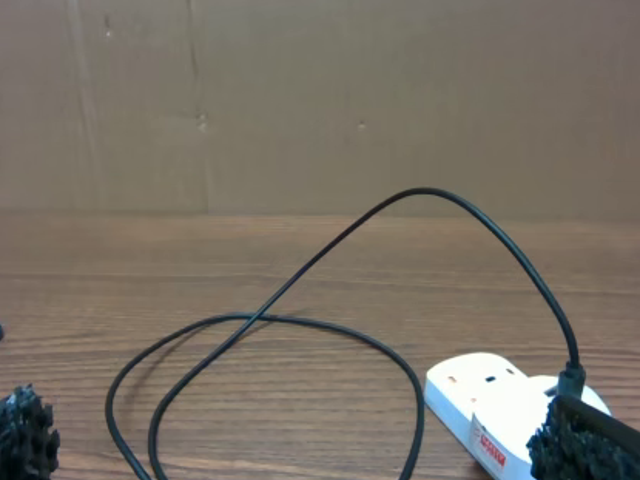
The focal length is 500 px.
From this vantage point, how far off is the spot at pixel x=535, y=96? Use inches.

22.2 in

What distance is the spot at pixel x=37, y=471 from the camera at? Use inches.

3.4 in

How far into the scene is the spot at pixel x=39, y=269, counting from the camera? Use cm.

51.3 cm

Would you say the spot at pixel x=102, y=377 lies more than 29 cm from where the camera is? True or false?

True

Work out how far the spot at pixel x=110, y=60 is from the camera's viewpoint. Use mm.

572 mm

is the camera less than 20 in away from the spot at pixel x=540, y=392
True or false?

True

